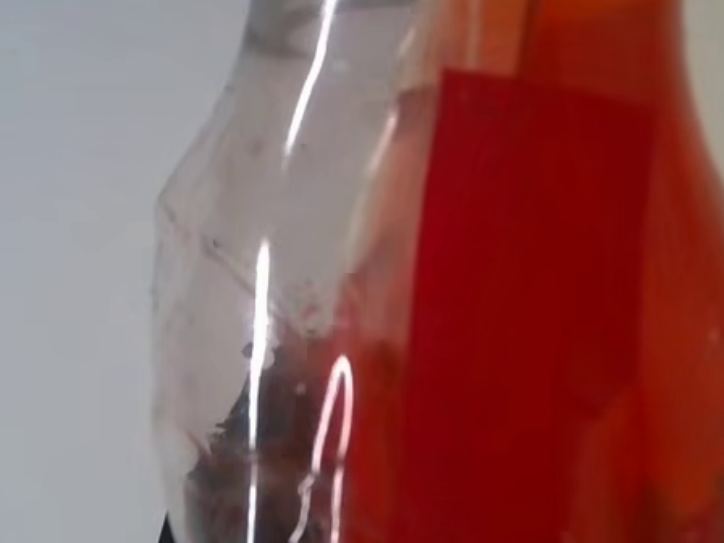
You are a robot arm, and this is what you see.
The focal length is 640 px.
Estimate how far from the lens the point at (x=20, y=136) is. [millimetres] 299 mm
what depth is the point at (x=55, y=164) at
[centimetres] 29.6 cm
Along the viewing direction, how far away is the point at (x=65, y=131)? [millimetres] 299 mm
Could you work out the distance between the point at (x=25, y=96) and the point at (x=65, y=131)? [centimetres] 2.8 cm
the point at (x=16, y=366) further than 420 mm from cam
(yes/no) no
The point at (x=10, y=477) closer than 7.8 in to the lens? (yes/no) no
